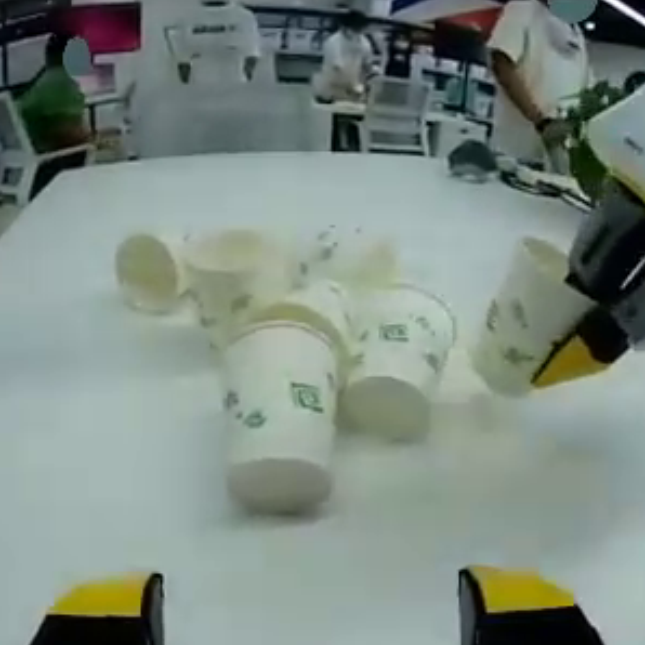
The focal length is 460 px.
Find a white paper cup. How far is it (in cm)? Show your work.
Position in the image: (280, 364)
Opposite edges: (280, 323), (280, 514)
Size in the image = 514 - 323 = 191 px
True size ~ 10.3 cm
Distance from the camera = focal length * true size / size in the image = 460 * 10.3 / 191 = 24.8 cm
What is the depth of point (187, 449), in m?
0.271
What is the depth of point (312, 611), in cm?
19.1
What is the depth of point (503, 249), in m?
0.595
